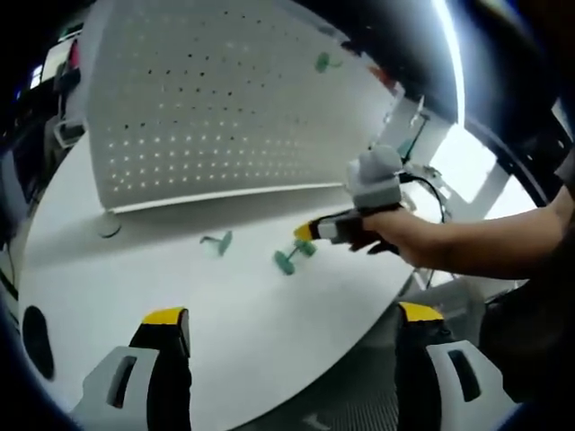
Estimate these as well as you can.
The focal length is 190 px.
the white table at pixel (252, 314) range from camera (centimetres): 22
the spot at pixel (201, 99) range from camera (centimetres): 22
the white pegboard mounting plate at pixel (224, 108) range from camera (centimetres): 25
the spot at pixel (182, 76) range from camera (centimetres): 17
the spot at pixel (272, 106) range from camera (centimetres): 30
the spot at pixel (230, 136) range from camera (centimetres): 29
